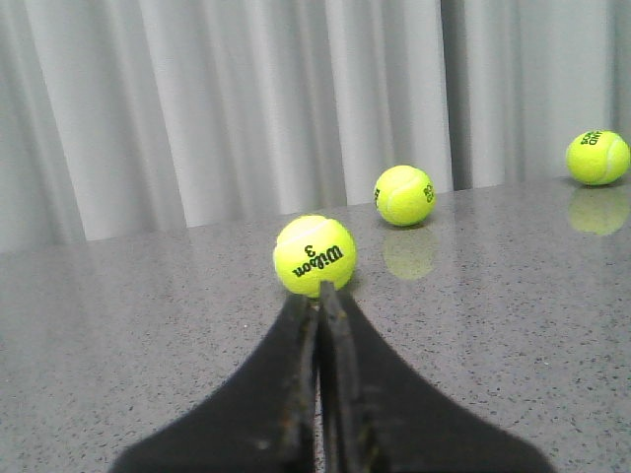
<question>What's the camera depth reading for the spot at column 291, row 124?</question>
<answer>25.4 in</answer>
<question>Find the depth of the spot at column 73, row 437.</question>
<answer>10.8 in</answer>
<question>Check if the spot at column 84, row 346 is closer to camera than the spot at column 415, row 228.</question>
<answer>yes</answer>
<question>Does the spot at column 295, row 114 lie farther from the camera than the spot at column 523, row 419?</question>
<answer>yes</answer>
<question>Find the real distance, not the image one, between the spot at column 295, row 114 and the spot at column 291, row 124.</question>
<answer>0.6 in</answer>
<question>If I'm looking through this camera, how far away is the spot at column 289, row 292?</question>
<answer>16.5 in</answer>
